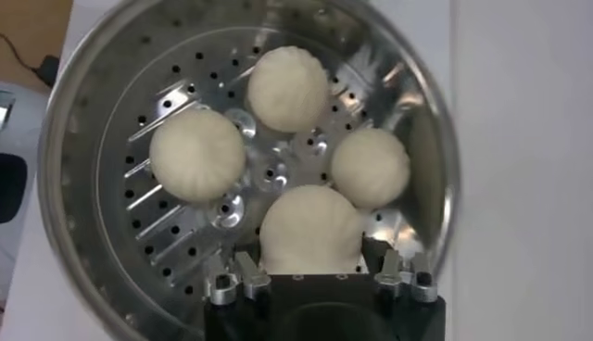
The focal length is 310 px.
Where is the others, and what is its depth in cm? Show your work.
Position in the image: (287, 88)
Opposite edges: (268, 126), (309, 53)
Size in pixels = √((309 − 268)² + (126 − 53)²) = 84 px
Real size ≈ 7.0 cm
Distance = focal length × real size / size in pixels = 310 × 7.0 / 84 = 25.8 cm
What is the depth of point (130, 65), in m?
0.245
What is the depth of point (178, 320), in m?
0.239
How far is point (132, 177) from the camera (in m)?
0.248
